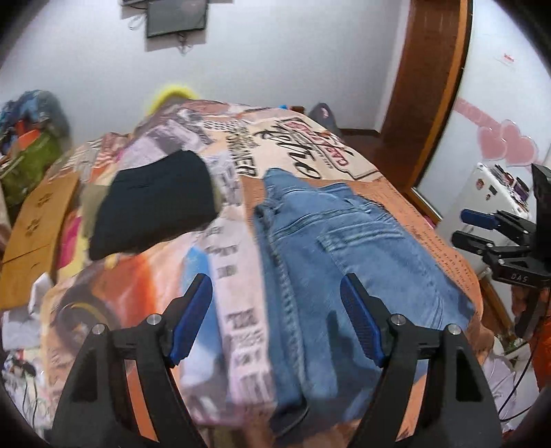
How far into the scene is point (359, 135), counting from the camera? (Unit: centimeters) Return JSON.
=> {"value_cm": 207.9}
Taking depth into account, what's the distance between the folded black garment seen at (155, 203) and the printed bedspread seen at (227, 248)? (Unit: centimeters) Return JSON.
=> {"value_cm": 16.4}
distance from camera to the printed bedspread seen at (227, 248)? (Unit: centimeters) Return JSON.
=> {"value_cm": 25.6}
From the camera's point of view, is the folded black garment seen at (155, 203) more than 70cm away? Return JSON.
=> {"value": false}
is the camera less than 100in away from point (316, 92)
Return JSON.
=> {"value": true}
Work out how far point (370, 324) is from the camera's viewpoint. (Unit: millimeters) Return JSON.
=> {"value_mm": 69}
